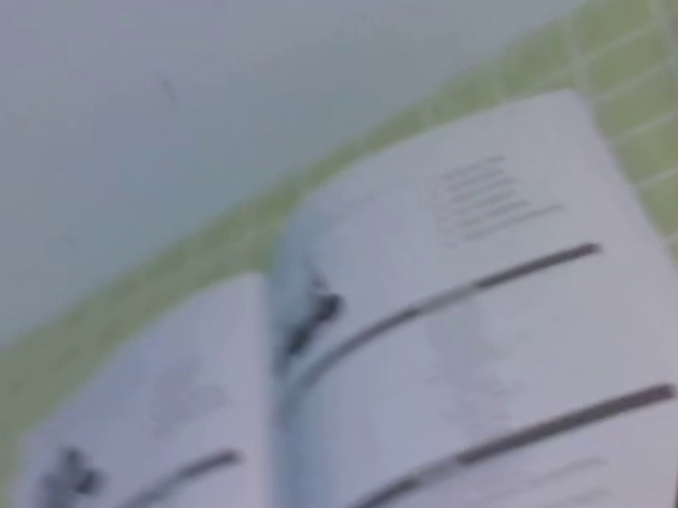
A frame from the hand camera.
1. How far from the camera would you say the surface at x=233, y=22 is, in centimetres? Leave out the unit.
60.3
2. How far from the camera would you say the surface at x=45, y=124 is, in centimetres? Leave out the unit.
65.5
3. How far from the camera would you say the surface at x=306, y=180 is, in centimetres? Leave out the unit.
64.9
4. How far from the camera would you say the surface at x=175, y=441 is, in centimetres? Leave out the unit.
52.0
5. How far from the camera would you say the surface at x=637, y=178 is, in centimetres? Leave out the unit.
45.5
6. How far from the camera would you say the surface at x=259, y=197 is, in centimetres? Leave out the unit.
67.2
